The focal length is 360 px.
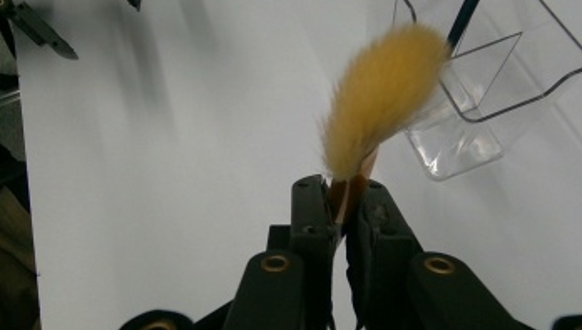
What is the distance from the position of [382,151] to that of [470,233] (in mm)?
84

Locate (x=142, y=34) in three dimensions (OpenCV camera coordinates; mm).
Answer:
(-143, -126, 358)

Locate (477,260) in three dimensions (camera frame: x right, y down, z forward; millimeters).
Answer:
(123, 63, 234)

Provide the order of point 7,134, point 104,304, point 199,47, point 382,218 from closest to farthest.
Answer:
point 382,218
point 104,304
point 199,47
point 7,134

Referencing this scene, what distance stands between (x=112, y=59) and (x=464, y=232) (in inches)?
13.36

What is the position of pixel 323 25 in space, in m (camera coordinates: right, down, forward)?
(0.029, -0.124, 0.329)

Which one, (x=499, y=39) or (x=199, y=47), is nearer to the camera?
(x=499, y=39)

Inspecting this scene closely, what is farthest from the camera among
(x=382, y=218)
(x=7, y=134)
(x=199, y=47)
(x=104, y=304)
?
(x=7, y=134)

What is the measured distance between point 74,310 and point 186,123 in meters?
0.164

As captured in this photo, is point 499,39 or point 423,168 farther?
point 423,168

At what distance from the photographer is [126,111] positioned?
1.069ft

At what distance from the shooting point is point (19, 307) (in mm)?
347

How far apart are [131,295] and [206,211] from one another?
0.260 ft

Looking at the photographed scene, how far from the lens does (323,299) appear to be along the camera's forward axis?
77mm

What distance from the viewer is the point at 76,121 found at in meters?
0.330

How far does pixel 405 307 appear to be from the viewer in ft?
0.238

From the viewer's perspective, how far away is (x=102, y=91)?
33.8cm

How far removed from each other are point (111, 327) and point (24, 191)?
0.898 feet

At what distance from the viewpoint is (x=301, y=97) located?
30.3cm

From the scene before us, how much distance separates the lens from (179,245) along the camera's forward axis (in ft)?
0.883

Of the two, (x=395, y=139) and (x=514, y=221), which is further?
(x=395, y=139)

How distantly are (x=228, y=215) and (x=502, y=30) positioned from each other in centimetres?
21.8

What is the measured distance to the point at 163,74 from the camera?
335mm
